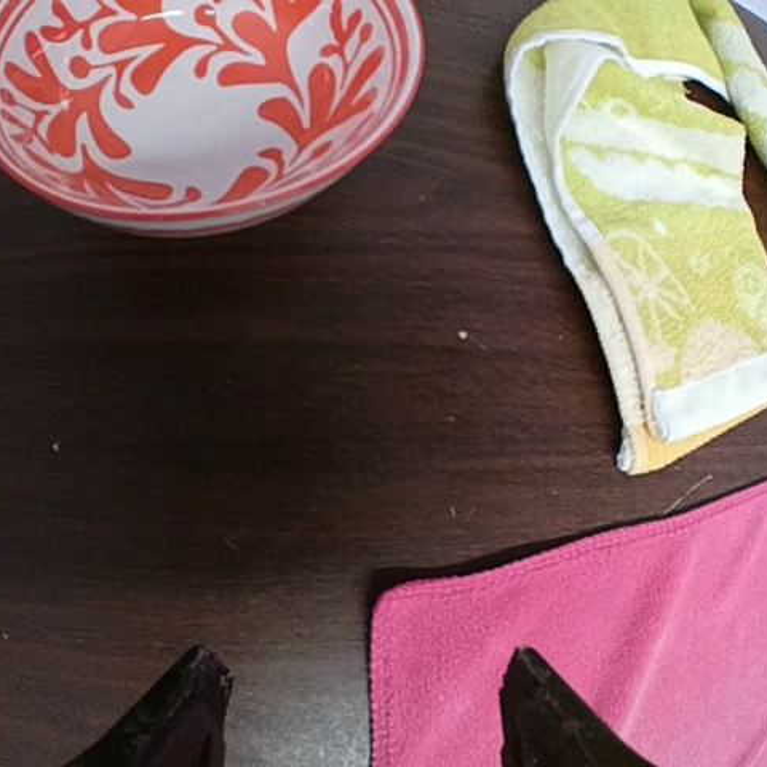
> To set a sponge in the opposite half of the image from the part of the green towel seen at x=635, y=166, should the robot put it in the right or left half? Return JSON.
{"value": "left"}
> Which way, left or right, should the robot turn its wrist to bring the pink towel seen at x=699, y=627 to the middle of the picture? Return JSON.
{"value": "right"}
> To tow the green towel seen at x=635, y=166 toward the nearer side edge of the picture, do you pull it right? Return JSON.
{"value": "yes"}
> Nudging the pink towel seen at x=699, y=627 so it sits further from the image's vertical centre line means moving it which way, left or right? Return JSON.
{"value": "right"}
